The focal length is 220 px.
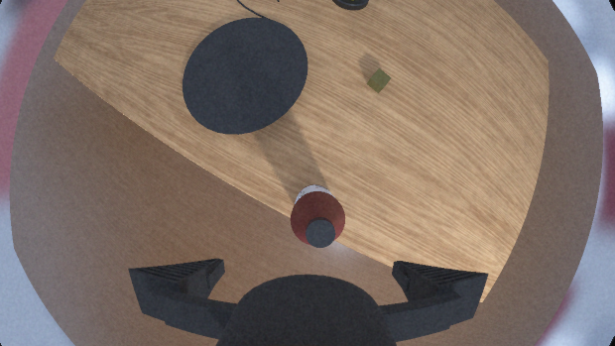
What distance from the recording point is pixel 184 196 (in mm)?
1096

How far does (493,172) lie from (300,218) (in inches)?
19.54

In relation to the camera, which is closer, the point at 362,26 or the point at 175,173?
the point at 362,26

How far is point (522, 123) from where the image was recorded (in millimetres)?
396

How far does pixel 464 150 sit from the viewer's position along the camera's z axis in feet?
1.309

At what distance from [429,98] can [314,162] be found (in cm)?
28.3

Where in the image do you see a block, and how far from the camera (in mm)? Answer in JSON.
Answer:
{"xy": [378, 80], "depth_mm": 365}

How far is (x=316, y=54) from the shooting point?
1.295 feet

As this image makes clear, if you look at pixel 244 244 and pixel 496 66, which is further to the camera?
pixel 244 244

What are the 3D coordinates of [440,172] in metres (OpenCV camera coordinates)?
(0.282, -0.002, 0.400)

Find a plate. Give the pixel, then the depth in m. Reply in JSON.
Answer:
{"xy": [244, 75], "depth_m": 0.392}

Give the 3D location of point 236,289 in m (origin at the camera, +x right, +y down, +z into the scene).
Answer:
(-0.418, 0.692, 1.110)

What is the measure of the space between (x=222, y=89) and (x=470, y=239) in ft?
2.142

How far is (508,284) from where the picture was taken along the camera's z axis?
1.112 metres

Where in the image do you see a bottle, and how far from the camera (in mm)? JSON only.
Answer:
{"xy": [315, 208], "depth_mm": 243}

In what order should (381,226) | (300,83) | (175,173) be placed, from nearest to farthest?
1. (300,83)
2. (381,226)
3. (175,173)

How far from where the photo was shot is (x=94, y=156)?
109.1cm

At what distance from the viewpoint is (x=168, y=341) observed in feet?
3.706

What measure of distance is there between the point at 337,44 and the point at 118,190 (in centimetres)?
158.6

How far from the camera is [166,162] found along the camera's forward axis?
109.1 centimetres
